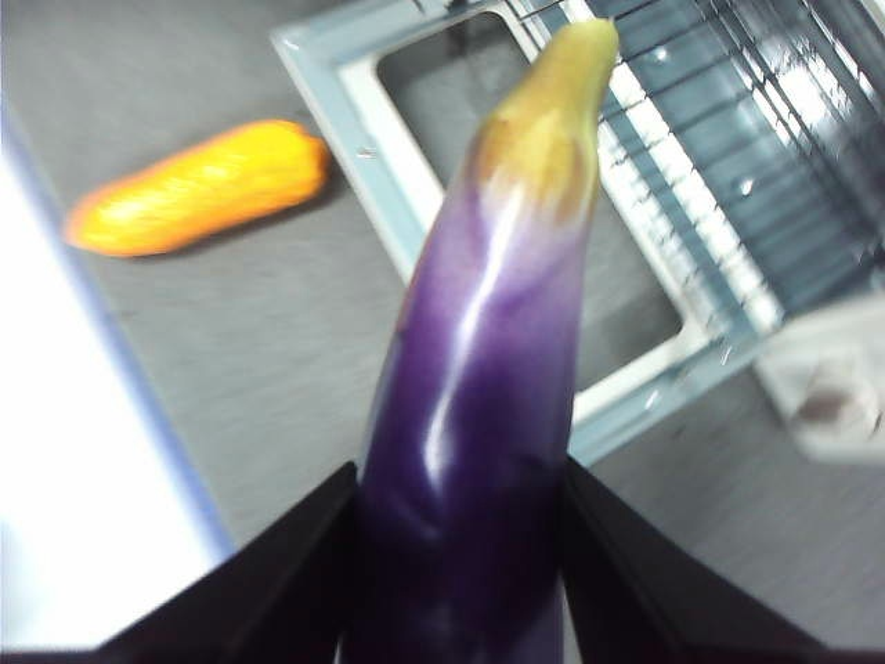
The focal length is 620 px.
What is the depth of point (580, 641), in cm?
9.8
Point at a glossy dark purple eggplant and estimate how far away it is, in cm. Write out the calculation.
Location: (484, 401)
Edges: (394, 332), (576, 351)
Size in the image = sqrt((576 - 394)^2 + (351 - 332)^2) = 183 px
Actual size ≈ 2.9 cm
Distance = focal length * actual size / size in the image = 620 * 2.9 / 183 = 9.8 cm
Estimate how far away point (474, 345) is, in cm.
9.1
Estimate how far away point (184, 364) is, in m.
0.348
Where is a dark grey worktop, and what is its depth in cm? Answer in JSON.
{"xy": [264, 334], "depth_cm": 35.7}
